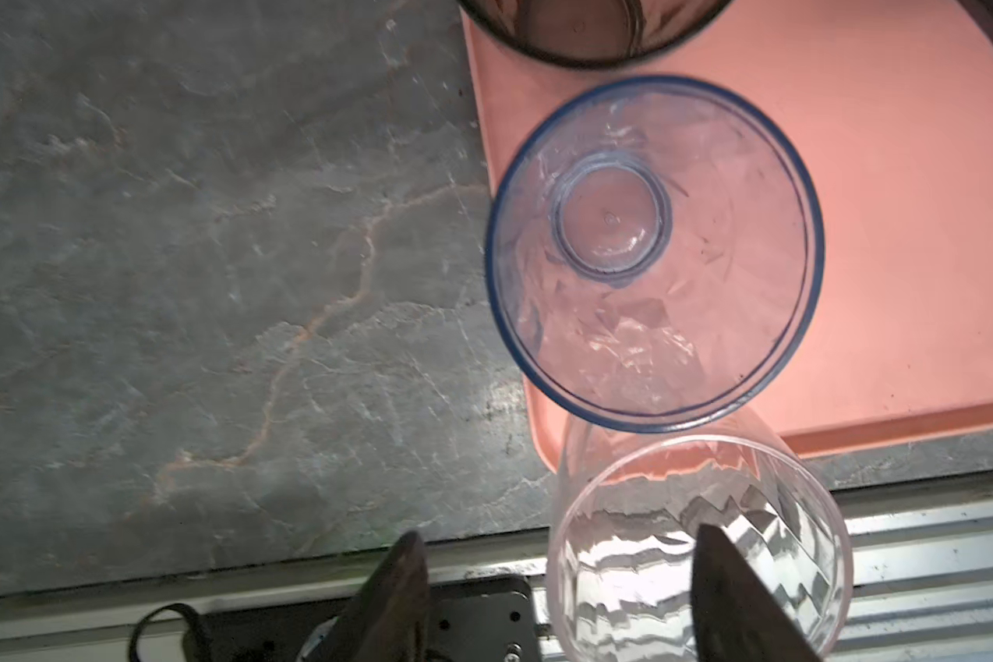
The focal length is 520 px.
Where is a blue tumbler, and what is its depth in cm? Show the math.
Location: (655, 245)
Endpoints: (486, 266), (822, 242)
Size in the image = √((822 − 486)² + (266 − 242)²) = 337 px
Actual size ≈ 8.2 cm
Distance from the camera = focal length × actual size / size in the image = 520 × 8.2 / 337 = 12.7 cm
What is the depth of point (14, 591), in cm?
30.3
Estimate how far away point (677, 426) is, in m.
0.134
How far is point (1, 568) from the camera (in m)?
0.301
